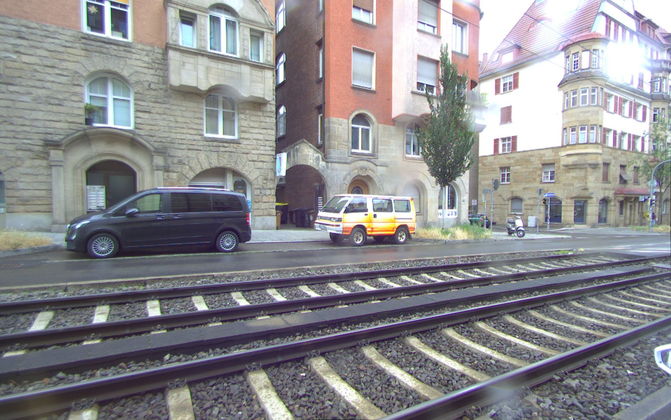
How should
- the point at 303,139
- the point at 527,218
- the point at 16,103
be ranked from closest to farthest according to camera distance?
the point at 16,103 → the point at 303,139 → the point at 527,218

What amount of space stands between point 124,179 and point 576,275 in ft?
50.3

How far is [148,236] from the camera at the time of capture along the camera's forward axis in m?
9.51

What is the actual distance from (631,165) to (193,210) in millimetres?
38167

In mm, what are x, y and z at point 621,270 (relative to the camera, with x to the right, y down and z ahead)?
(7410, 1437, 8992)

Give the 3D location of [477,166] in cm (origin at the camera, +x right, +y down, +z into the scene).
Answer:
(1677, -533, 4137)

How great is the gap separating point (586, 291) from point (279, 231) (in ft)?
37.5

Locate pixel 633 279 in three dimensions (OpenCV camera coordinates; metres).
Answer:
(6.86, 1.50, 8.00)

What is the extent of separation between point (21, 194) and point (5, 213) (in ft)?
2.47

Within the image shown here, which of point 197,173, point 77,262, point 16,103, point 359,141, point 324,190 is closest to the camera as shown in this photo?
point 77,262

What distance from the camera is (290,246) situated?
11.7m

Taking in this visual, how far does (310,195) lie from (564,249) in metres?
12.3

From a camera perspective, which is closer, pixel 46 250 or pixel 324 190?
pixel 46 250

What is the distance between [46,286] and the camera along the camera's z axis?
11953mm

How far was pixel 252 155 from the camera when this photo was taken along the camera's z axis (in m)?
15.7

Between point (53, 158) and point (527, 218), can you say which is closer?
point (53, 158)

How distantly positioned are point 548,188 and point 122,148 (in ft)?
119

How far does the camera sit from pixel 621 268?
29.8 feet

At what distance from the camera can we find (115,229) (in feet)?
30.0

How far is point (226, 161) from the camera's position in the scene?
15128 mm

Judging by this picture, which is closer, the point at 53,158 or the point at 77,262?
the point at 77,262

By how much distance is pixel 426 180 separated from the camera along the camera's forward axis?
70.3 feet

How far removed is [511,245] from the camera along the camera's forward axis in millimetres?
14152
